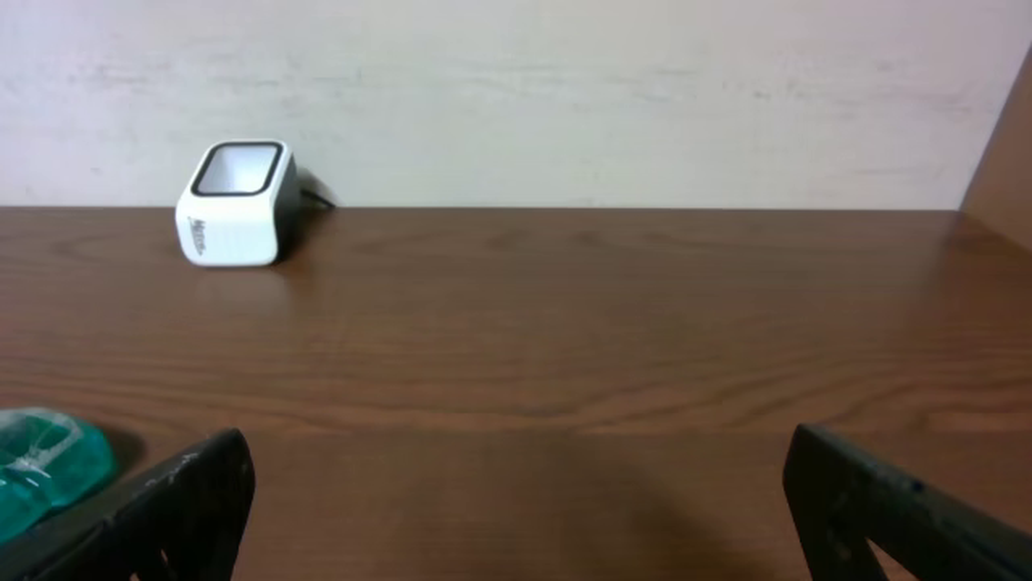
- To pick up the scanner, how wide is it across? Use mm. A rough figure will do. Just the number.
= 110
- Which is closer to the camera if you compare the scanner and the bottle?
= bottle
